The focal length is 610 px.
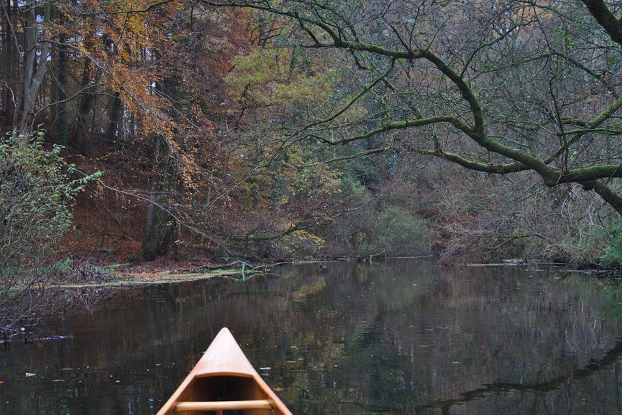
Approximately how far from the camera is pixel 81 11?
10.3 m

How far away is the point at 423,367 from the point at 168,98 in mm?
13927

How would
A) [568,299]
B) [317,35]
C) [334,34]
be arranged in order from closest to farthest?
[334,34], [317,35], [568,299]

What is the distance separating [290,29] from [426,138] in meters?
3.47

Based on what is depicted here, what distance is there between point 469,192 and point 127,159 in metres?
12.1

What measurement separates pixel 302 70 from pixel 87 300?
12.8 metres

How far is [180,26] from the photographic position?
24.5ft

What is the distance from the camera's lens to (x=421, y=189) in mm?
31625

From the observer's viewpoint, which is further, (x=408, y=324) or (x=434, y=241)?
(x=434, y=241)

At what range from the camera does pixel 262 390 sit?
4430 mm

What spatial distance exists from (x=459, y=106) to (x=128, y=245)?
591 inches

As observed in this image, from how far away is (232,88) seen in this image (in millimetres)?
21422

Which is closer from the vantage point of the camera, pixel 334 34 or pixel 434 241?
pixel 334 34

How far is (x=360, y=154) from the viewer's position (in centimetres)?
991

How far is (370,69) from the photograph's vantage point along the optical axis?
821cm

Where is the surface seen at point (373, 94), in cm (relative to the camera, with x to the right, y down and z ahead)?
(97, -175, 941)

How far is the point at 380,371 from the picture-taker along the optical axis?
6664 millimetres

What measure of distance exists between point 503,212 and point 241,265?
983cm

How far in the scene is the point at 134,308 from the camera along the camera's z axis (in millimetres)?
11602

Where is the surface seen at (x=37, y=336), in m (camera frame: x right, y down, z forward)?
(-3.93, 1.86, 8.74)

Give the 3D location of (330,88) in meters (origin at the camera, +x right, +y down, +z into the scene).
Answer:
(0.68, -4.09, 20.91)

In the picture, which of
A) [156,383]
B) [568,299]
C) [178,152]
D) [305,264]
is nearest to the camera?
[156,383]
